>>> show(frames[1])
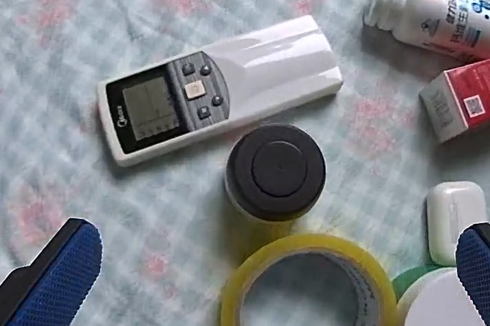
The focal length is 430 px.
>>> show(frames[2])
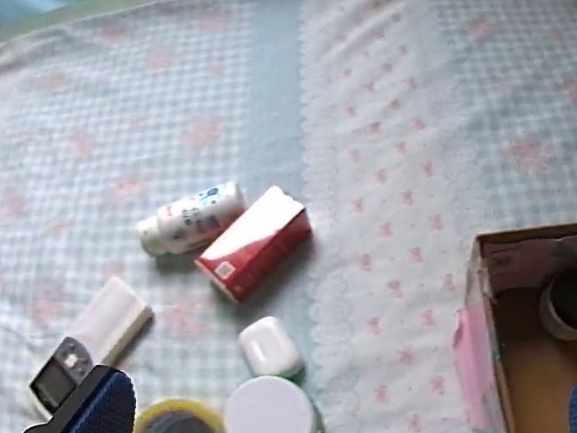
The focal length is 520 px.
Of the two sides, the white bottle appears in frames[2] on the left.
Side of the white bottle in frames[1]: right.
